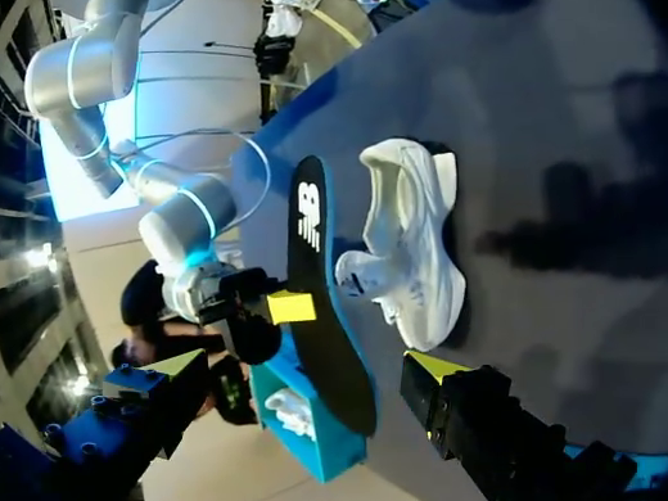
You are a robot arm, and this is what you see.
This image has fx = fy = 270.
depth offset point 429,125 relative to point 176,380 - 27.0 cm
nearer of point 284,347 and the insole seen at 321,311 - the insole seen at 321,311
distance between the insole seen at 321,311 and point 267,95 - 252.2 cm
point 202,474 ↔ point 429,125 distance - 264.5 cm
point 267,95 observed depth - 216.6 cm
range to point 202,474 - 148.9 cm
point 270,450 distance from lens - 190.2 cm
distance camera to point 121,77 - 22.5 cm
